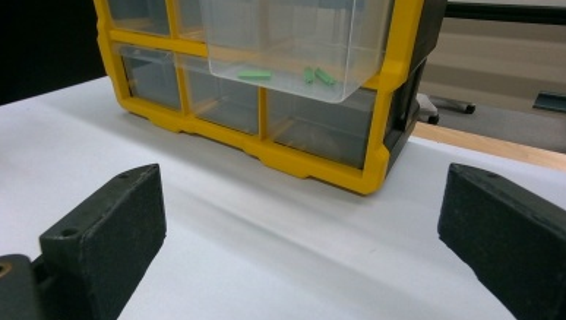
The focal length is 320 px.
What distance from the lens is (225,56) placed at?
0.23m

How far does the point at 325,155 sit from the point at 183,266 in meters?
0.17

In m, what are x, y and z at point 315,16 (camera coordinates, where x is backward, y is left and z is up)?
(-0.186, -0.019, 0.084)

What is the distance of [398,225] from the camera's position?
0.27 m

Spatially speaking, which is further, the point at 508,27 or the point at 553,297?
the point at 508,27

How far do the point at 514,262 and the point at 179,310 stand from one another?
0.20 meters

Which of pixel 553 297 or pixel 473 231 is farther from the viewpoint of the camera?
pixel 473 231

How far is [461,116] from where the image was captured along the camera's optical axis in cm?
195.8

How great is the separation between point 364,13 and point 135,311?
23.6 centimetres

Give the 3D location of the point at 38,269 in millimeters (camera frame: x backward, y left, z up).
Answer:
(-60, 48, -21)

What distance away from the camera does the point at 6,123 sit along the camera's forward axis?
1.434ft

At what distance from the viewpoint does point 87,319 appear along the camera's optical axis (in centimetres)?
6.3

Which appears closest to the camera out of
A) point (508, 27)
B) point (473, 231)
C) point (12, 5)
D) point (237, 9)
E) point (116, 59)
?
point (473, 231)

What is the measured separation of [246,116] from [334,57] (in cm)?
18.1

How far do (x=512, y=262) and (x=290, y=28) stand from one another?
0.556 feet

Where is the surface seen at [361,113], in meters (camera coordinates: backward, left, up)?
(-0.278, -0.068, 0.041)

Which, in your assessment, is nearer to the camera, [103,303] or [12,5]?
[103,303]

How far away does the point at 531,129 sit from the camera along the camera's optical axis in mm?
1819

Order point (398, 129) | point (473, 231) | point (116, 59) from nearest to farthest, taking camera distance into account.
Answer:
point (473, 231) < point (398, 129) < point (116, 59)

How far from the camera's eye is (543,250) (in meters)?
0.07

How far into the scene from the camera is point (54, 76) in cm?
81.9

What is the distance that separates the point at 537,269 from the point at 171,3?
0.37 meters

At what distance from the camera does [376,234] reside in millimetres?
265
